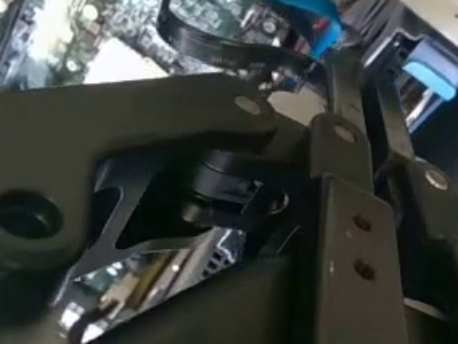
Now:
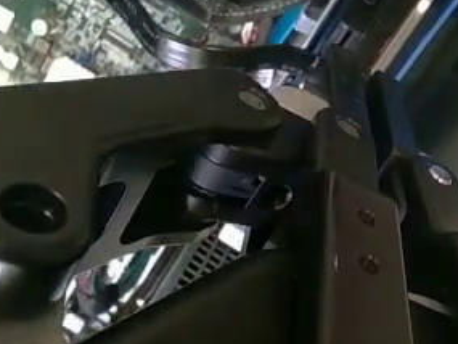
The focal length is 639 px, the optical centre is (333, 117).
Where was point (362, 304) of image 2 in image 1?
on the gripper
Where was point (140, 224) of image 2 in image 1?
on the gripper
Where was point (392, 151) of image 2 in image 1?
on the gripper
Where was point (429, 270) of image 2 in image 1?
on the gripper
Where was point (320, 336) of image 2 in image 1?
on the gripper
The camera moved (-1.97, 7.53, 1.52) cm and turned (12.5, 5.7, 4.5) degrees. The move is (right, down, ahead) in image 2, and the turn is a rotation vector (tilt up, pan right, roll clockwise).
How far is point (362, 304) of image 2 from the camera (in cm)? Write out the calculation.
In image 1: it moves with the camera, so can't triangulate
Depth ≈ 7.7 cm
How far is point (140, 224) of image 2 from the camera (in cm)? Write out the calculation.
In image 1: it moves with the camera, so can't triangulate
Depth ≈ 10.5 cm
